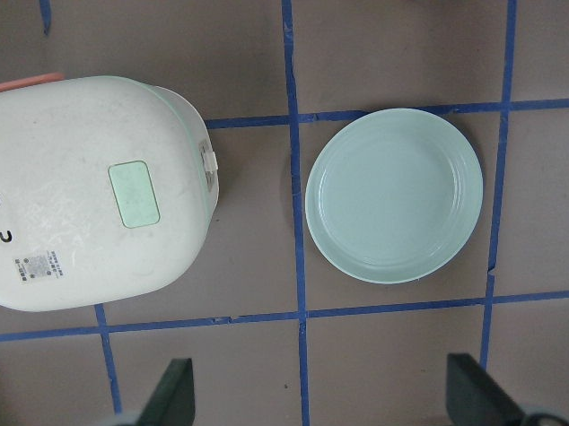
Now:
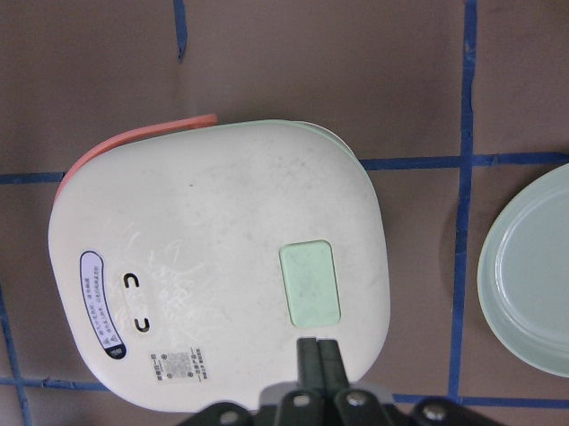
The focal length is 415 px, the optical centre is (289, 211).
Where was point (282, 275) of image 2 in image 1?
[112, 188]
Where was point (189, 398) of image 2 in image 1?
[50, 294]
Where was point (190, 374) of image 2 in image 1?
[49, 273]
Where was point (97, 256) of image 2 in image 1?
out of view
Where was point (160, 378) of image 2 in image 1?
[24, 279]
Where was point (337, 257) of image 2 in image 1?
[152, 173]
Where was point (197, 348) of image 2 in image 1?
[52, 251]
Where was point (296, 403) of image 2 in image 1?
on the gripper
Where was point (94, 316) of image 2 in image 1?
out of view
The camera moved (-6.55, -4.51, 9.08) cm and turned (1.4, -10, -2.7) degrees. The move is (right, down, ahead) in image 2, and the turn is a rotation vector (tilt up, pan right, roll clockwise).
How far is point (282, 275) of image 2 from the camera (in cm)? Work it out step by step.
Match in image 1: (112, 188)
Lens distortion: small
Without the rotation = (112, 188) rotated by (-1.4, 10, 2.7) degrees = (194, 193)
Disparity in x = 194 - 282 = -88 px
Pixels from centre = 194 - 289 = -95 px
Depth = (focal length · move right - pixels from centre · move ahead) / disparity = (415 · (-6.55) - (-95) · 9.08) / (-88) = (-2718.25 - (-862.6)) / (-88) = -1855.65 / (-88) = 21.1 cm
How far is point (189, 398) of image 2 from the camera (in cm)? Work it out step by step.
Match in image 1: (50, 294)
Lens distortion: small
Without the rotation = (50, 294) rotated by (-1.4, 10, 2.7) degrees = (134, 289)
Disparity in y = 289 - 398 = -109 px
Pixels from centre = 289 - 211 = 78 px
Depth = (focal length · move down - pixels from centre · move ahead) / disparity = (415 · (-4.51) - 78 · 9.08) / (-109) = (-1871.65 - 708.24) / (-109) = -2579.89 / (-109) = 23.7 cm
